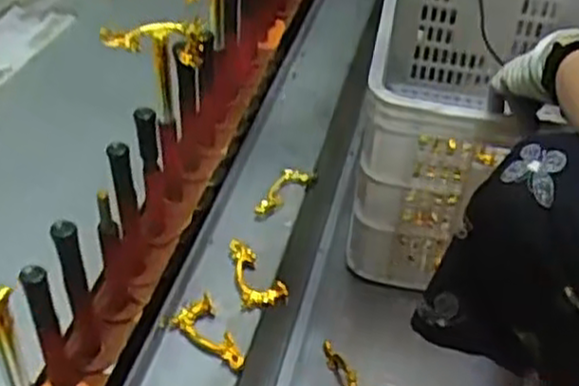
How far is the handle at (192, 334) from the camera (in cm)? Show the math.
Edge pixels: (169, 318), (242, 369)
Physical span: about 7.8 cm
Apparent span = sqrt((242 - 169)^2 + (369 - 318)^2) = 89 px
Focal length: about 740 px
Distance = focal length * physical span / apparent span = 740 * 7.8 / 89 = 64.9 cm
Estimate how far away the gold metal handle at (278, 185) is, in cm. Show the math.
Edge pixels: (256, 217), (315, 174)
Physical span: about 8.0 cm
Apparent span = sqrt((315 - 256)^2 + (217 - 174)^2) = 73 px
Distance = focal length * physical span / apparent span = 740 * 8.0 / 73 = 81.1 cm
